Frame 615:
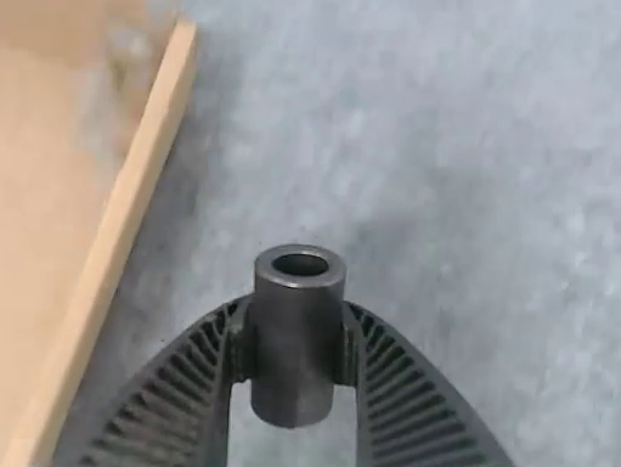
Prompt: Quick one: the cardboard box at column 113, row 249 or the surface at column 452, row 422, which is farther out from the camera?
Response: the cardboard box at column 113, row 249

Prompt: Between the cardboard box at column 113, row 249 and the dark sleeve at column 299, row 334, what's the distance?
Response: 55 millimetres

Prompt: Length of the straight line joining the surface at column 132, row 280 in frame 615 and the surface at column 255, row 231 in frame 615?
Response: 44 millimetres

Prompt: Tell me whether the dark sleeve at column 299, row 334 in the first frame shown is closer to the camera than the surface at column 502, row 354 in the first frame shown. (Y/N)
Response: Y

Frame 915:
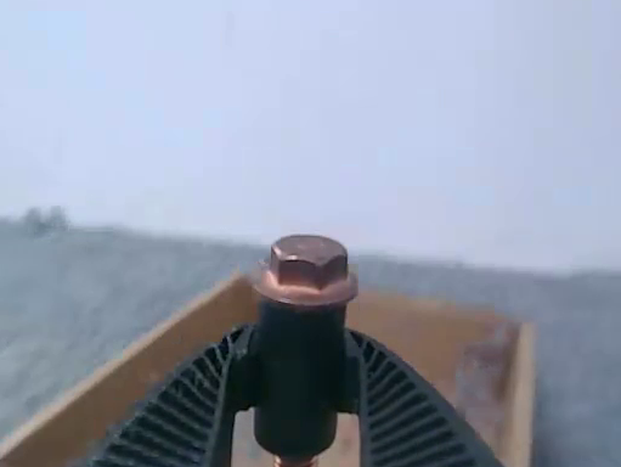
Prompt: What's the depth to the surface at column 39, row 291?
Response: 378 millimetres

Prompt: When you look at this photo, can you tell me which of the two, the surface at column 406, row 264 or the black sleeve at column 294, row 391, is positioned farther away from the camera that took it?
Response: the surface at column 406, row 264

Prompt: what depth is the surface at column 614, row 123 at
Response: 365 millimetres

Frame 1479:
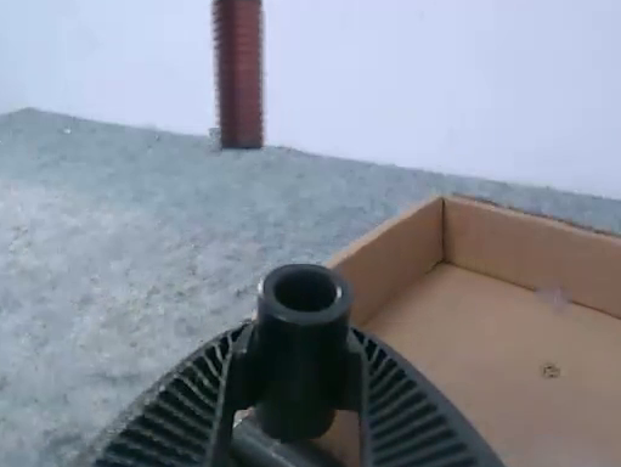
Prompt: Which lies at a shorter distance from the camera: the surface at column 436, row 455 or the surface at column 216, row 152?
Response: the surface at column 436, row 455

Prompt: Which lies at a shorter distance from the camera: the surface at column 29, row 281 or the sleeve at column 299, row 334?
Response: the sleeve at column 299, row 334

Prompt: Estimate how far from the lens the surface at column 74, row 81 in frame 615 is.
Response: 195 millimetres

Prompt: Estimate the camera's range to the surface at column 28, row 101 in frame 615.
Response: 189 millimetres

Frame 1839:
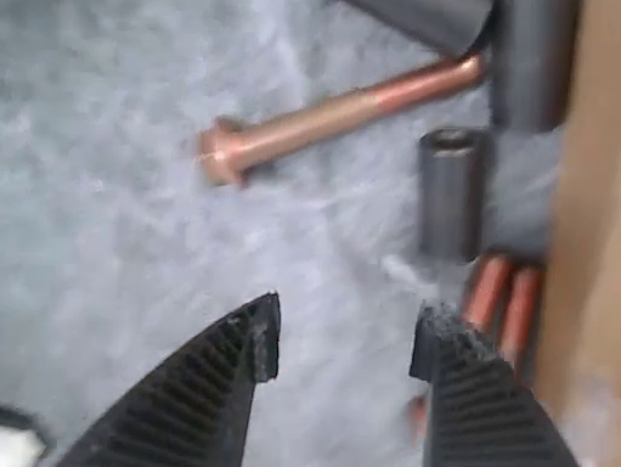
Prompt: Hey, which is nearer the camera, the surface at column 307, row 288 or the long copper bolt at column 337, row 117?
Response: the long copper bolt at column 337, row 117

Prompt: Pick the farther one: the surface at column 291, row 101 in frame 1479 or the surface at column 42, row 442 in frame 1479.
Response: the surface at column 291, row 101 in frame 1479

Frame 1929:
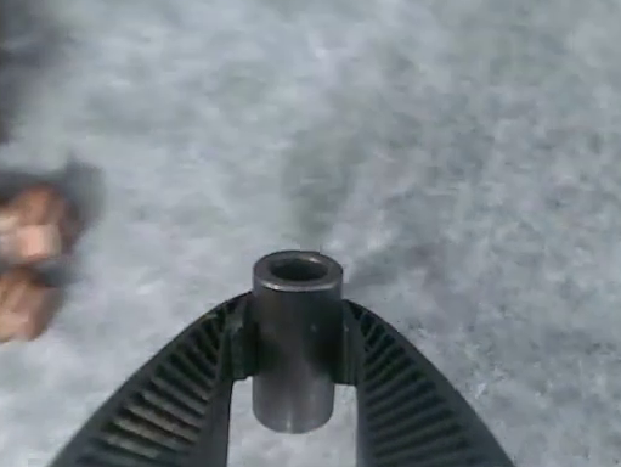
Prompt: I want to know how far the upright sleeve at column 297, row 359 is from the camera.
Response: 112 millimetres

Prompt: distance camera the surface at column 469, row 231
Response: 144 millimetres

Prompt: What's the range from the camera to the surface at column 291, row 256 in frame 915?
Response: 106 millimetres

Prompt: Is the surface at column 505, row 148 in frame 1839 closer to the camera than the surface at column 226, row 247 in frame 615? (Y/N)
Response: Y

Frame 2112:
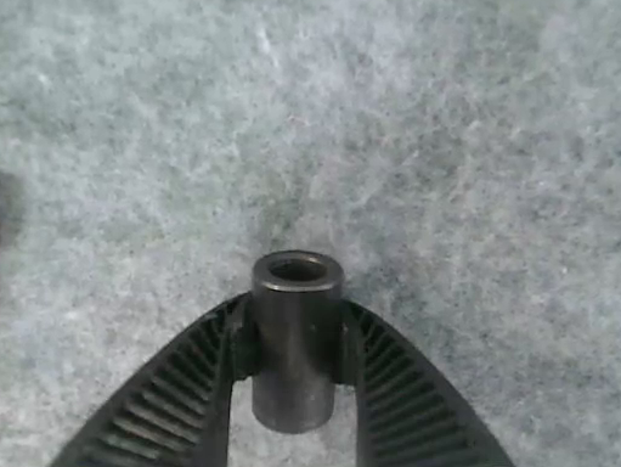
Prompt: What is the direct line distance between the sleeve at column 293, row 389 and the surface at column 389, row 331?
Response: 24 millimetres

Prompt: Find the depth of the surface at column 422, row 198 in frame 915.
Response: 415 millimetres

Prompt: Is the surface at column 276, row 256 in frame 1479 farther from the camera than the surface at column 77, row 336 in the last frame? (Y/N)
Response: Y

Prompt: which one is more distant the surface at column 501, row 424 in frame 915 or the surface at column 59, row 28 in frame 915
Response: the surface at column 59, row 28 in frame 915

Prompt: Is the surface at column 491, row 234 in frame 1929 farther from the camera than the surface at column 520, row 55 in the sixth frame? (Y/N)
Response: Y

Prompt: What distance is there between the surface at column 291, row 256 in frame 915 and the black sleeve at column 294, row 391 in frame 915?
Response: 28 millimetres

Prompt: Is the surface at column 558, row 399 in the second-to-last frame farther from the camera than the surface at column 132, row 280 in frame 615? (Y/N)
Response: N

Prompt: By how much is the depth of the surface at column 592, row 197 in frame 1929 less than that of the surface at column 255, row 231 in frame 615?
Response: 54 millimetres

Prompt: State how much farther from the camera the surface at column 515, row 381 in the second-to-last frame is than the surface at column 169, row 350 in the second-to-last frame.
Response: 49 millimetres

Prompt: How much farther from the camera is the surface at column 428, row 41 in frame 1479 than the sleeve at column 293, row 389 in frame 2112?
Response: 291 millimetres

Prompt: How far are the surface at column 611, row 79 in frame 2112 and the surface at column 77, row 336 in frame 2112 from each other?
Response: 138 millimetres

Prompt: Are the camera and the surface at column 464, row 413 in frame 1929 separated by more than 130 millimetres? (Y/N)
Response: N

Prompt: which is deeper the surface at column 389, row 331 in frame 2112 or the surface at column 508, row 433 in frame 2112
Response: the surface at column 508, row 433 in frame 2112

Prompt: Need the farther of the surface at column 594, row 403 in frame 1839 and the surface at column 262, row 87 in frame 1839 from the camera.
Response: the surface at column 594, row 403 in frame 1839

